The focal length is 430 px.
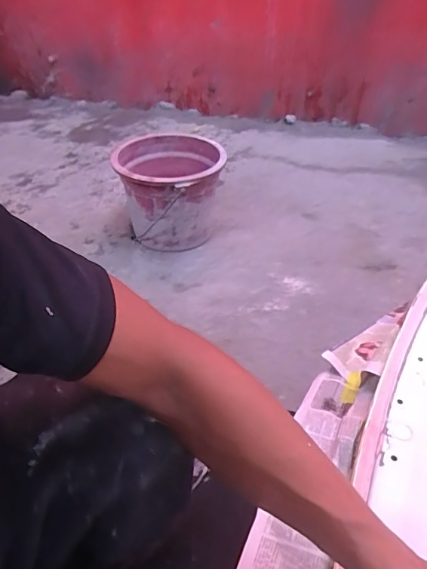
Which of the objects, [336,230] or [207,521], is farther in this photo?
[336,230]

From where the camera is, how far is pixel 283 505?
31.6 centimetres

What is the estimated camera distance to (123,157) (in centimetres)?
118.6

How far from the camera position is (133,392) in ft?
1.026

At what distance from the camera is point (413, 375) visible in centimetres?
53.5

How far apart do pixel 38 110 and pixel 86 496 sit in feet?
7.309

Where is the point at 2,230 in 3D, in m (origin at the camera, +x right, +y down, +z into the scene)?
(-0.121, -0.031, 0.249)

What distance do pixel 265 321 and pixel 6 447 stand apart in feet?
2.172

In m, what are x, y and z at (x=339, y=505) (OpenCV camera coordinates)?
(0.086, 0.151, 0.298)

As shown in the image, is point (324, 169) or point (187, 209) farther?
point (324, 169)

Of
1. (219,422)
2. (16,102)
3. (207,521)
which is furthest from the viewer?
(16,102)

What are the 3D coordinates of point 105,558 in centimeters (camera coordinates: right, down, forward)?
(-9.3, 23.4, 37.2)

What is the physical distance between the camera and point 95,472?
351mm

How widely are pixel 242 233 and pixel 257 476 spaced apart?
0.973m

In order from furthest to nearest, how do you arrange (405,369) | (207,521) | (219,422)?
(405,369), (207,521), (219,422)

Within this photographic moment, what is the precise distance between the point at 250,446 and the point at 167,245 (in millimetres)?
887

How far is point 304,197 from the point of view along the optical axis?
1412 mm

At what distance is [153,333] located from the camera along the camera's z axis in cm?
31.1

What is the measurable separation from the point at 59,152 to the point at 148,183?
3.031 feet

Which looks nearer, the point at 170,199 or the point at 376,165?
the point at 170,199

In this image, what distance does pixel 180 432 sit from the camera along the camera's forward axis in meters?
0.328

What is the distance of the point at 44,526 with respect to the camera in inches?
14.47

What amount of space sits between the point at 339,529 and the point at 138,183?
86.8 cm
